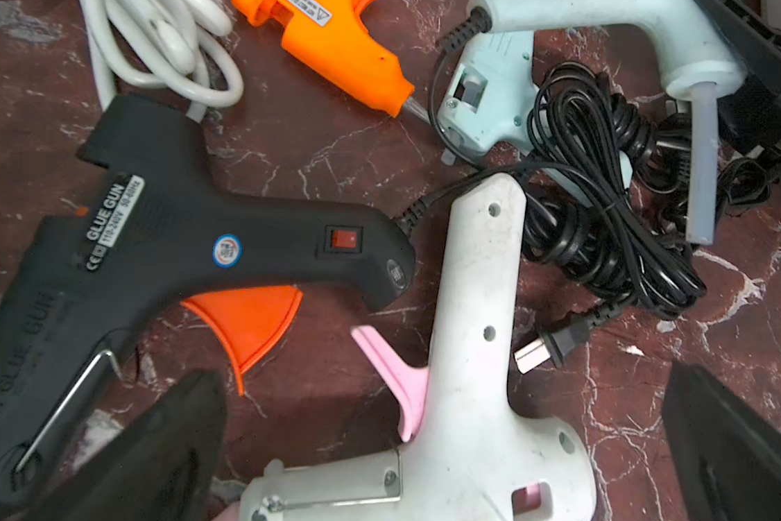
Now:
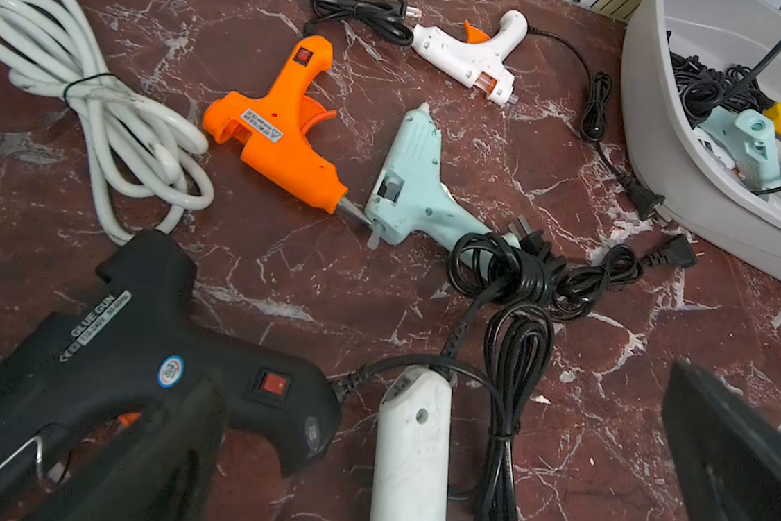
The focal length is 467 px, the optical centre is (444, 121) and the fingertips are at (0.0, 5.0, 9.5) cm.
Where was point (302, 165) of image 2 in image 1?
[357, 55]
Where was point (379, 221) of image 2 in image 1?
[456, 131]
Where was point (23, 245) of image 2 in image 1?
[21, 142]
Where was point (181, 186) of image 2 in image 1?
[201, 76]
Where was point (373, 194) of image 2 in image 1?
[448, 96]
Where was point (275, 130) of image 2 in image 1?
[322, 9]
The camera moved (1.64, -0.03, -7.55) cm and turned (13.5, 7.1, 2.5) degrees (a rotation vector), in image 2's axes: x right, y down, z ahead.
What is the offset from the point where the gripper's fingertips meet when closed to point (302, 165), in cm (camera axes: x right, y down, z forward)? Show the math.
In image 1: (357, 55)
Lens distortion: small
Corrected for the turn = (357, 55) rotated by (-13.5, -7.1, -2.5) degrees = (295, 171)
Disparity in x = 295 - 302 = -7 px, too small to triangulate
Depth by eye: about 30.7 cm
Right of the camera: about -9.4 cm
Down from the camera: about 2.7 cm
Offset = (right, down, depth) - fingertips = (-9.4, 2.7, 30.7) - (0.0, 5.0, 9.5) = (-9.4, -2.3, 21.2) cm
Between the fingers? no
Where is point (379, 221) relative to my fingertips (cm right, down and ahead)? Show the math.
In image 1: (456, 131)
Lens distortion: small, but non-square pixels can throw off triangulation
Depth by eye: about 31.2 cm
Right of the camera: about -4.3 cm
Down from the camera: about 6.3 cm
Offset = (right, down, depth) - fingertips = (-4.3, 6.3, 31.2) - (0.0, 5.0, 9.5) = (-4.3, 1.3, 21.7) cm
Between the fingers? no
